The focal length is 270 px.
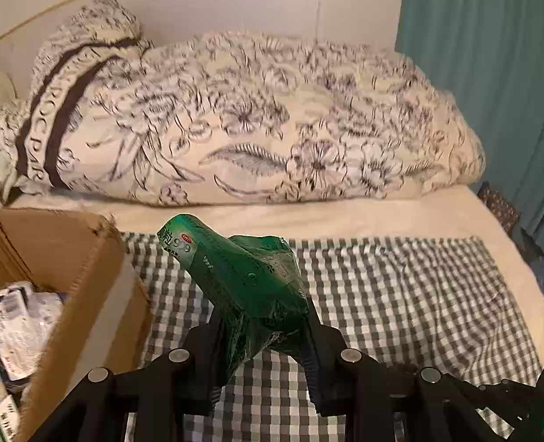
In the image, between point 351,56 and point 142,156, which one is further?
point 351,56

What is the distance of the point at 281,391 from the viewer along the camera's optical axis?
237 mm

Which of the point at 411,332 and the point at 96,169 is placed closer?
the point at 411,332

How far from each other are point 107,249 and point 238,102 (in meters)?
0.330

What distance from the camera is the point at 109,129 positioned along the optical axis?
0.364m

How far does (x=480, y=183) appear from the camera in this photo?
1426 millimetres

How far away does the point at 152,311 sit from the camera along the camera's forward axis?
0.298 meters

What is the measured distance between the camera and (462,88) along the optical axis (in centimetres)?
99.0

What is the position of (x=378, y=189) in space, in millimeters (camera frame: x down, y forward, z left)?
(-61, 479, -199)

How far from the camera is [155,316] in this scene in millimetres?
293

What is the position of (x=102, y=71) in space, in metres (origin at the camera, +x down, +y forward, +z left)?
(-0.295, 0.389, 0.320)

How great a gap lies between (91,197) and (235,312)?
1.740ft

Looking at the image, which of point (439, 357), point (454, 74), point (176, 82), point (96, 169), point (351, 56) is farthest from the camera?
point (454, 74)

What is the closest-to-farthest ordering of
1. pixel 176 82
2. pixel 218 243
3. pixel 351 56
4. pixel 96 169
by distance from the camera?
pixel 218 243
pixel 96 169
pixel 176 82
pixel 351 56

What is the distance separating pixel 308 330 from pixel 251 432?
7.60 inches

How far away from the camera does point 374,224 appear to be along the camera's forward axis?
1.457ft

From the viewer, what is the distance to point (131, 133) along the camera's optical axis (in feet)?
1.222

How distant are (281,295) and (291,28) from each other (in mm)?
1115

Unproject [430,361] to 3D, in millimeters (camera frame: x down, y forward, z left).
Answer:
(167, 259, -197)

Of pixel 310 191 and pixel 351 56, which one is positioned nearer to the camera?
pixel 310 191

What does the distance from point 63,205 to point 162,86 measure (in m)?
0.323

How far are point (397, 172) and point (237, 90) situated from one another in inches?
12.77

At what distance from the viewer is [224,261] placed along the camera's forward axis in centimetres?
8.9
